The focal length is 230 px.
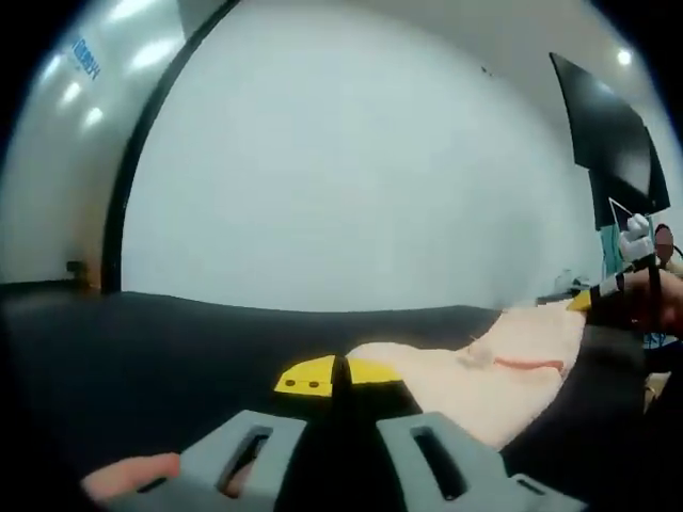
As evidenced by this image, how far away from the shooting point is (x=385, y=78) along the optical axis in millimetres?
690

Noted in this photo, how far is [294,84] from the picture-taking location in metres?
0.597

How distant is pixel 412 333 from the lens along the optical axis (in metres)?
0.418

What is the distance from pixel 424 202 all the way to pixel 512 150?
768 millimetres

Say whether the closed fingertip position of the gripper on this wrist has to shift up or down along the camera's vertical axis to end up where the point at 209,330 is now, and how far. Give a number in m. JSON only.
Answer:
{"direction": "down", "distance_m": 0.076}

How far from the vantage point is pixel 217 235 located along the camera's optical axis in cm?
54.9

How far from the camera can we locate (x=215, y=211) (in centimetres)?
54.5

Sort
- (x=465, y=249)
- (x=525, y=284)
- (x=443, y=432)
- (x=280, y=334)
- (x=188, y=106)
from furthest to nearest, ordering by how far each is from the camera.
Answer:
(x=525, y=284), (x=465, y=249), (x=188, y=106), (x=280, y=334), (x=443, y=432)

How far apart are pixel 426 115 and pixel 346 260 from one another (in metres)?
0.660

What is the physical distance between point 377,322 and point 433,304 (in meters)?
0.319

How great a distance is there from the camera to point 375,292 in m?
0.677

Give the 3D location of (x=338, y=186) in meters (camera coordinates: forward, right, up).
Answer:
(0.643, -0.024, 0.210)

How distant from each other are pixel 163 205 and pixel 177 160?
0.473ft

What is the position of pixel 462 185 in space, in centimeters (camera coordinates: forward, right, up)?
(77.0, 45.1, 28.4)

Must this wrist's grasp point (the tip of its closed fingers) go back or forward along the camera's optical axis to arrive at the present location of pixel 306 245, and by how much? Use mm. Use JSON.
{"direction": "forward", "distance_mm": 495}

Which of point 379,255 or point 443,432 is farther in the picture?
point 379,255

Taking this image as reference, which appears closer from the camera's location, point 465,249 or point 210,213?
point 210,213

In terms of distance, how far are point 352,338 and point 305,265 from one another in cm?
29.3

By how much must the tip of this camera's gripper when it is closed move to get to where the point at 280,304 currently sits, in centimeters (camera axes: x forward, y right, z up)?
(47.6, -18.3, -7.9)

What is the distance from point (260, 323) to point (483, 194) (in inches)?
36.70

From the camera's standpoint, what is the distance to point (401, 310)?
26.59 inches

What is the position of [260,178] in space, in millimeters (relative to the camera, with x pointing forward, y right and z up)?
(580, -243, 223)

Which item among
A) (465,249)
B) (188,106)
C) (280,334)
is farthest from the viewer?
(465,249)

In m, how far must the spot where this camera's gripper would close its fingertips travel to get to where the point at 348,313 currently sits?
0.506

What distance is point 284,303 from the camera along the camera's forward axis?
23.76 inches

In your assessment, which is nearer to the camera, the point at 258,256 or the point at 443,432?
the point at 443,432

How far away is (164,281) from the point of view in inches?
19.69
